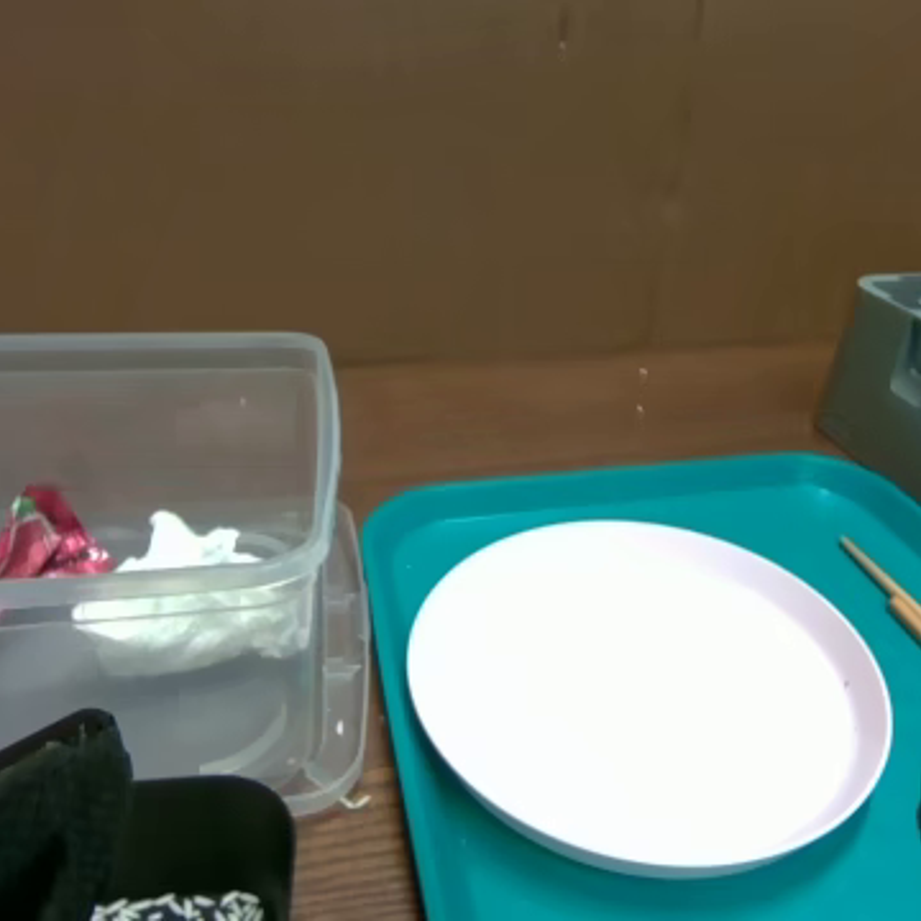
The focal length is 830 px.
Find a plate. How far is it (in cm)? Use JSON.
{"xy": [648, 694], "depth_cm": 33.3}
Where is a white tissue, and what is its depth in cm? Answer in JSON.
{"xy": [239, 622], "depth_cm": 24.0}
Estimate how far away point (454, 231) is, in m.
0.59
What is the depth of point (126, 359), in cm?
36.6
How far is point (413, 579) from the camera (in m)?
0.40
